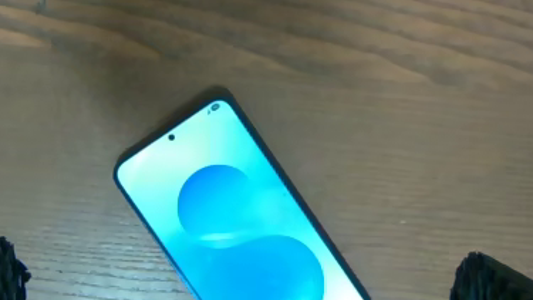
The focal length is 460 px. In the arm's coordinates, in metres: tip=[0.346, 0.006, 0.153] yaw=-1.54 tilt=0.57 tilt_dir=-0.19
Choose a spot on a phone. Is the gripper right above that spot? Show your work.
Phone: pixel (206, 186)
Spot straight below the gripper: (195, 208)
Offset right in the image ≈ 0.005 m
Offset up in the image ≈ 0.012 m
Image right, in the arm's axes = (cos(yaw), sin(yaw)) = (cos(-1.54), sin(-1.54)) = (0.031, -1.000)
Image up, in the arm's axes = (-sin(yaw), cos(yaw)) = (1.000, 0.031)
Move = offset right * image right + offset up * image up = 0.005 * (0.031, -1.000) + 0.012 * (1.000, 0.031) = (0.012, -0.005) m
Goal = tip + move = (0.346, 0.006) + (0.012, -0.005) = (0.358, 0.001) m
Distance to move = sqrt(0.012^2 + (-0.005)^2) = 0.013 m
Lined up (within 0.02 m)? 0.013 < 0.02, so yes
